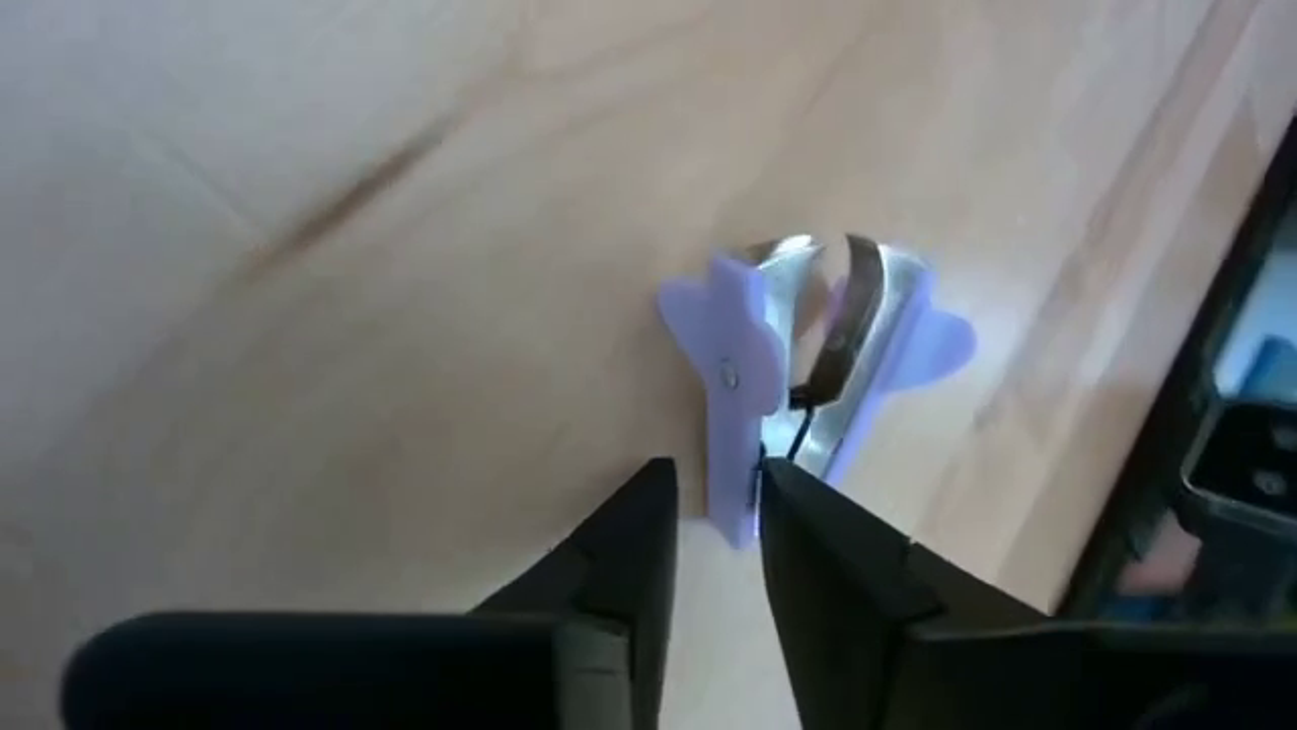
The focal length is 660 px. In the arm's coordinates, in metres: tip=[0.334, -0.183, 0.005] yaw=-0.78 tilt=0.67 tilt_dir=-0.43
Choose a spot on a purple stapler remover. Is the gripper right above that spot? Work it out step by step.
Purple stapler remover: pixel (898, 343)
Spot straight below the gripper: (655, 464)
Gap right in the image ≈ 0.033 m
Gap up in the image ≈ 0.023 m
Image right, in the arm's axes = (cos(yaw), sin(yaw)) = (cos(-0.78), sin(-0.78)) = (0.711, -0.703)
Image up, in the arm's axes = (-sin(yaw), cos(yaw)) = (0.703, 0.711)
Move = gap right × image right + gap up × image up = 0.033 × (0.711, -0.703) + 0.023 × (0.703, 0.711) = (0.040, -0.007) m
New position = tip + move = (0.334, -0.183) + (0.040, -0.007) = (0.374, -0.190) m
Length of the move = √(0.040² + (-0.007)²) = 0.041 m
Lined up (within 0.02 m)? 0.041 ≥ 0.02, so no
